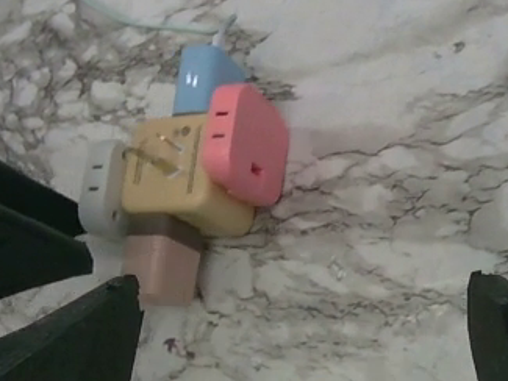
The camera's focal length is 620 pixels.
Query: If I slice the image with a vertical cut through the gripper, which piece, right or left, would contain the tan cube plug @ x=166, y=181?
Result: Left.
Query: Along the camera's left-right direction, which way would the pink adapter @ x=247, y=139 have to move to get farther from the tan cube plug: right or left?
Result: Right.
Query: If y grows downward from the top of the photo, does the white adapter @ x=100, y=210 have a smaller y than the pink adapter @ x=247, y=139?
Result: No.
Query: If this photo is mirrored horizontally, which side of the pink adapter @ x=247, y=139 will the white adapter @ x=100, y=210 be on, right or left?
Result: Right.
